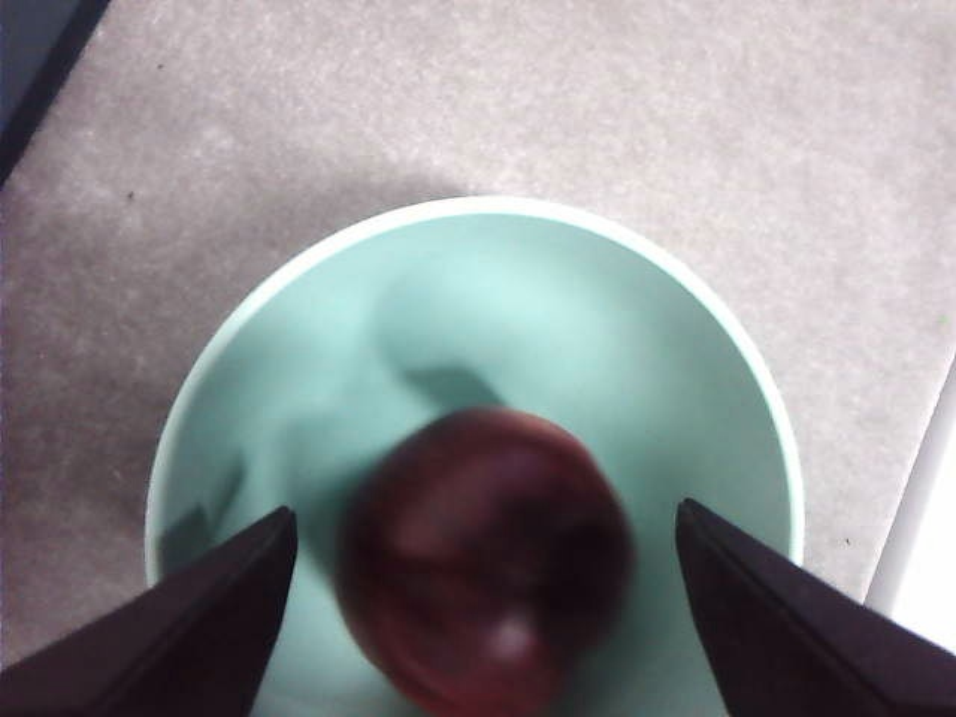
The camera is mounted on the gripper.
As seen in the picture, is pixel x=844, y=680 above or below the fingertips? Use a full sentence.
Pixel x=844, y=680 appears below the fingertips in the picture.
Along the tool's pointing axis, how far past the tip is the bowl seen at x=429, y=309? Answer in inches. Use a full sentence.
Looking down the gripper's axis, the fingertips are behind the bowl seen at x=429, y=309 by 2.1 inches.
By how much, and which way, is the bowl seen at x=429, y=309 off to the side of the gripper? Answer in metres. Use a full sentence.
The off-center distance of the bowl seen at x=429, y=309 from the gripper centerline is 0.016 metres to the left.
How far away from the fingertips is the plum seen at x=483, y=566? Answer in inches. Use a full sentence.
The distance separating the plum seen at x=483, y=566 from the fingertips is 0.3 inches.
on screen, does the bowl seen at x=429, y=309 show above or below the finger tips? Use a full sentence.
In the camera image, the bowl seen at x=429, y=309 is above the finger tips.
